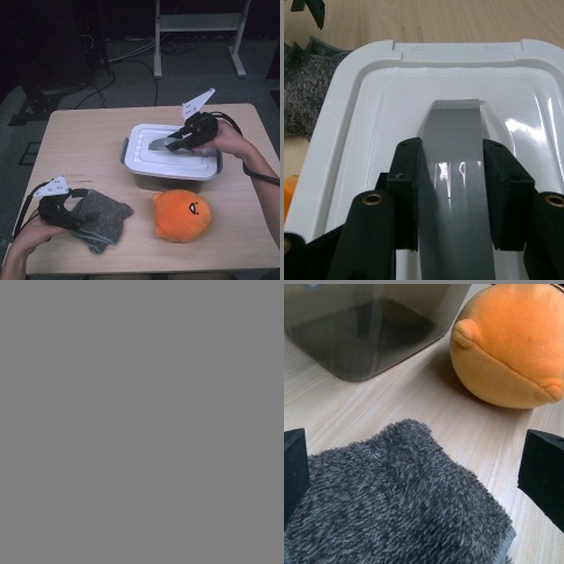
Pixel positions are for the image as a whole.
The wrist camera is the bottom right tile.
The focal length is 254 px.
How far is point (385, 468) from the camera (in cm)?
17.3
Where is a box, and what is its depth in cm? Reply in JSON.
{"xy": [369, 324], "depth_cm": 19.8}
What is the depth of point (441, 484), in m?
0.146
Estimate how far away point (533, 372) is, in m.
0.208
